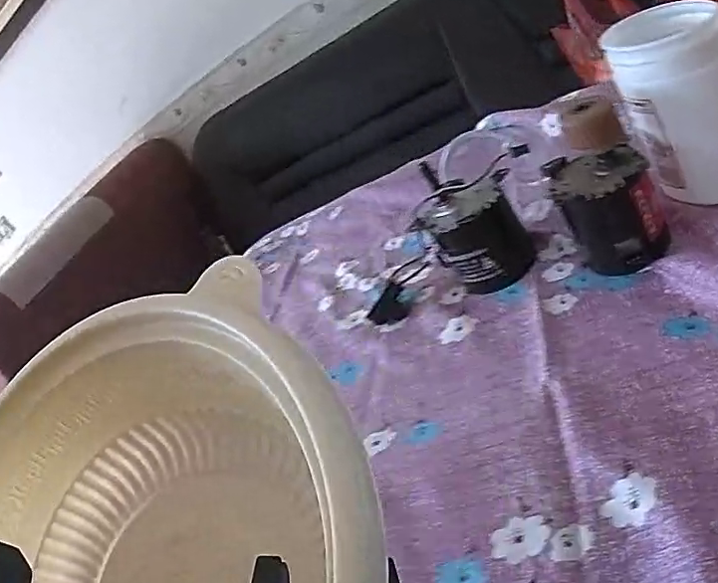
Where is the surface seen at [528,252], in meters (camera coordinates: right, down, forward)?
(0.109, -0.028, 0.388)

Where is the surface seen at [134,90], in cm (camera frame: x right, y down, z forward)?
(-71.8, -69.8, 186.9)

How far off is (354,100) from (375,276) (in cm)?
108.5

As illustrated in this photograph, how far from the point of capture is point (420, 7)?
1378mm

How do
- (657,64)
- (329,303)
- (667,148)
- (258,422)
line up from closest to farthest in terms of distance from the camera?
(258,422) → (657,64) → (667,148) → (329,303)

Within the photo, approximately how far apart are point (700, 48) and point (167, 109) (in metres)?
1.857

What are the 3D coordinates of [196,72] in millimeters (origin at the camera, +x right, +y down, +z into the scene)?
(-488, -708, 1796)

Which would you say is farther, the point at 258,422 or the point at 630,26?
the point at 630,26

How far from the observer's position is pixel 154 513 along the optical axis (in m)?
0.162

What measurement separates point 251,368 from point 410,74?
55.02 inches

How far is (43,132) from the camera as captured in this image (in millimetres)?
2028

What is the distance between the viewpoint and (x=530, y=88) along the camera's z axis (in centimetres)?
126.1

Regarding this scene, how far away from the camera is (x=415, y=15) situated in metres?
1.384

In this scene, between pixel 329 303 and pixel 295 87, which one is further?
pixel 295 87

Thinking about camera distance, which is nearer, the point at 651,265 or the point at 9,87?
the point at 651,265

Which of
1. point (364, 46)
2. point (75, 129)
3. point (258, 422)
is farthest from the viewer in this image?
point (75, 129)

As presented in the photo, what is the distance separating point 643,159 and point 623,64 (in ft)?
0.190

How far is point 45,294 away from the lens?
135.8 cm

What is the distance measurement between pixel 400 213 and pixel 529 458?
1.158 ft

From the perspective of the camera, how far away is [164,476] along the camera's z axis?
0.541 ft

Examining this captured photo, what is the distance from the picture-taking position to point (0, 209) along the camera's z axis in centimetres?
230.4

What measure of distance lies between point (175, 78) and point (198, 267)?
2.060 ft

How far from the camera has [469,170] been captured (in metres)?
0.393
